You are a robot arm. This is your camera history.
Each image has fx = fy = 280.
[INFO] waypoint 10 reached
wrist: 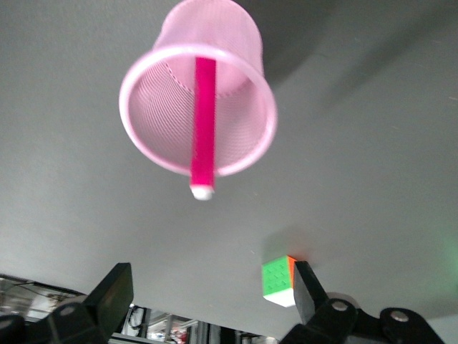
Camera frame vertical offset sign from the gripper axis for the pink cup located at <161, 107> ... Up.
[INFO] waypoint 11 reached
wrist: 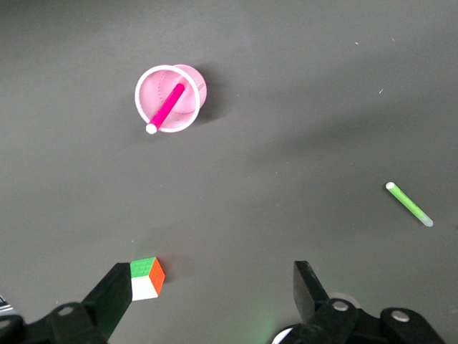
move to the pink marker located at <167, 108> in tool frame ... Left 8.1 cm, up 13.5 cm, forward 23.9 cm.
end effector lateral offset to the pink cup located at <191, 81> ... Left 4.4 cm.
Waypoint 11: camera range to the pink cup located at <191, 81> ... 37.2 cm.
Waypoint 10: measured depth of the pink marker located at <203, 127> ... 16.6 cm.
